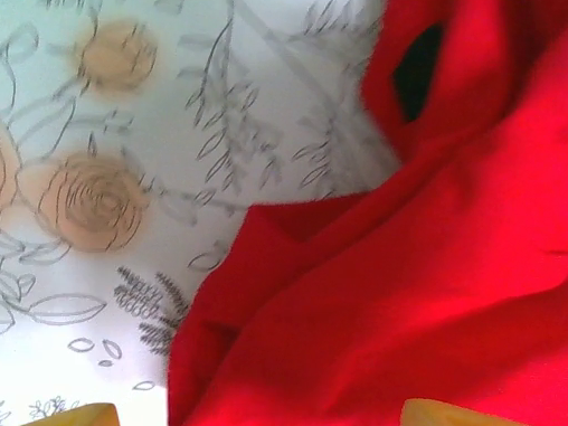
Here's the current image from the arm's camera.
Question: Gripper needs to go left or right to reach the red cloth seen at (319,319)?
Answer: Right.

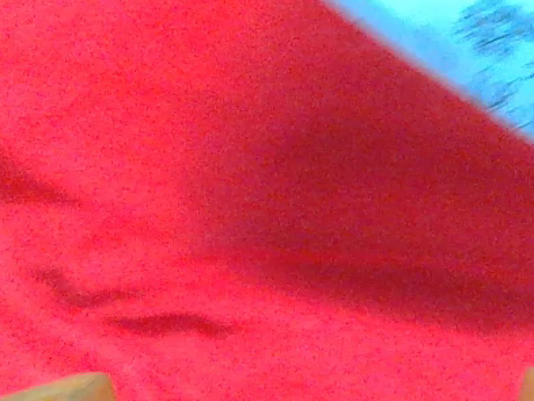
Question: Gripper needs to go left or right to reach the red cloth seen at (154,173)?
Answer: Left.

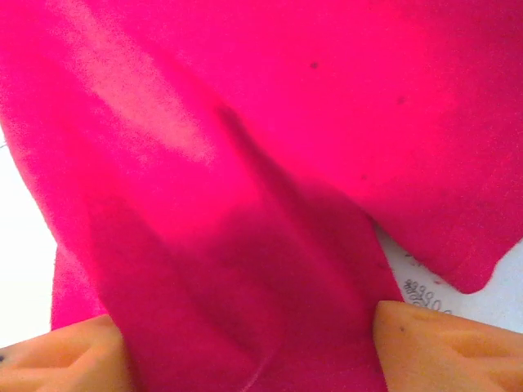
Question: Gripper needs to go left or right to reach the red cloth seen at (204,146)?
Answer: Left.

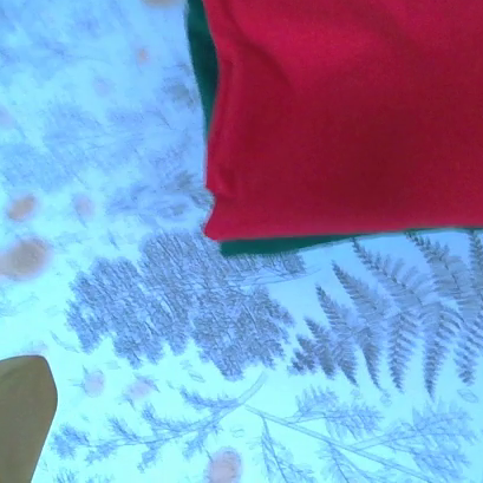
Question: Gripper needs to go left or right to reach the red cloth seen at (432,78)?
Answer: Right.

